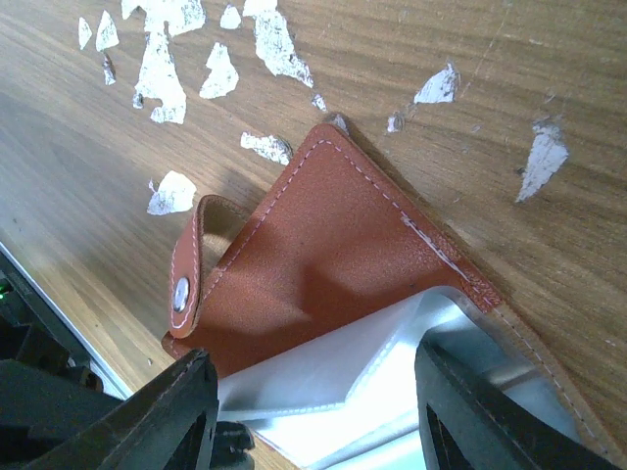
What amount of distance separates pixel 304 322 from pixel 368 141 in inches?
2.17

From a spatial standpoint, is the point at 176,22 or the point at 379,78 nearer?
the point at 379,78

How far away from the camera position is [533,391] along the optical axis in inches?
3.15

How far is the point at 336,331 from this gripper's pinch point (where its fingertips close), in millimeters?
13

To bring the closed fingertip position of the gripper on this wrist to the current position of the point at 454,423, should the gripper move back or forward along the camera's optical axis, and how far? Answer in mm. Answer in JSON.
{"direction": "back", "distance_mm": 20}

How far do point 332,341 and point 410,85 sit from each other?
66 millimetres

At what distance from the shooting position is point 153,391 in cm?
7.0

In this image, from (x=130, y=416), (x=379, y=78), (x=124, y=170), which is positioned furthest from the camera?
(x=124, y=170)

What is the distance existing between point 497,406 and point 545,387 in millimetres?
25

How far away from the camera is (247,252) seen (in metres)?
0.12

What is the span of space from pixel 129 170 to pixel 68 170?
6.4 cm

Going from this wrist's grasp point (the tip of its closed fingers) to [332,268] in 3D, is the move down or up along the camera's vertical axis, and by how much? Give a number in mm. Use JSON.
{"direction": "up", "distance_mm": 24}

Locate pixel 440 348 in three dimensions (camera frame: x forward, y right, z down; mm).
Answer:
(88, 29, 26)

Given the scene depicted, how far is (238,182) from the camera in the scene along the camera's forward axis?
0.396 feet

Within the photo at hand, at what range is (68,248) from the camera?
9.07 inches

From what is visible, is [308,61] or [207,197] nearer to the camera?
[308,61]

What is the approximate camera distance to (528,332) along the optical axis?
80 millimetres

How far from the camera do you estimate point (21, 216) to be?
26.8cm

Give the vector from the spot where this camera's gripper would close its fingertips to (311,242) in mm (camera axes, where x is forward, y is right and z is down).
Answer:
(7, -2, -31)

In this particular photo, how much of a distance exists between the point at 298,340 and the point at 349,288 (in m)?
0.03

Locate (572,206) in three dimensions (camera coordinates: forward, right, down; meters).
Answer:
(0.069, 0.047, -0.006)

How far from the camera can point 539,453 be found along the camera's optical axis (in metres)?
0.05

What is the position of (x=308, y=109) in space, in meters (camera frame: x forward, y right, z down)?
(0.097, -0.002, -0.032)

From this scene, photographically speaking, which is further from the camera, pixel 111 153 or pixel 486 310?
pixel 111 153

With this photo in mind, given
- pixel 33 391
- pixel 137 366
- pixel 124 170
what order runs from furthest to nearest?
pixel 137 366, pixel 124 170, pixel 33 391

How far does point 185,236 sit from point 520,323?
94 millimetres

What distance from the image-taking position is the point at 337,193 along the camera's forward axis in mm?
96
